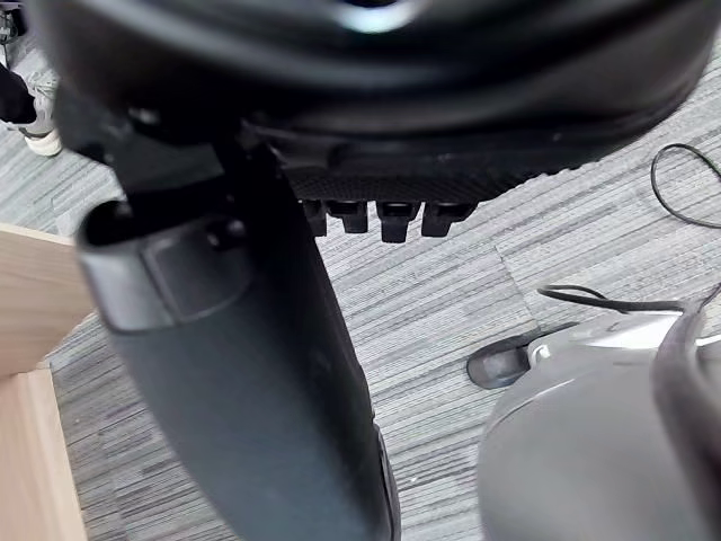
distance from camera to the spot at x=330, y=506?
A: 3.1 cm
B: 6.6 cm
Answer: B
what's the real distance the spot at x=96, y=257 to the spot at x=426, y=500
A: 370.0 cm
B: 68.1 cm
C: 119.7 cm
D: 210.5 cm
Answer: B
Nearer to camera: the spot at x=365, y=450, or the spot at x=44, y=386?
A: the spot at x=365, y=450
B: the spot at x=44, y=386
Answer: A
